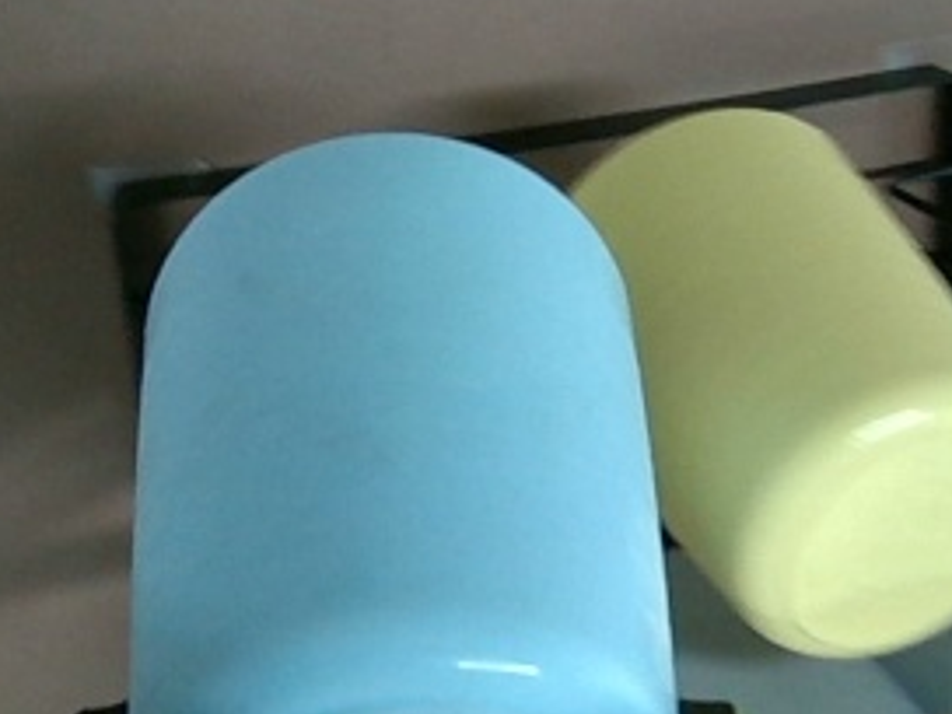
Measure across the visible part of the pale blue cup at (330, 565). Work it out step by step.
Real span ≈ 5.7 cm
Edge pixels: (134, 565), (659, 565)
Span in pixels = 659 - 134 = 525 px
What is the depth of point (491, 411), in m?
0.148
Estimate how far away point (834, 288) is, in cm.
22.9
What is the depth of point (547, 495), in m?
0.142
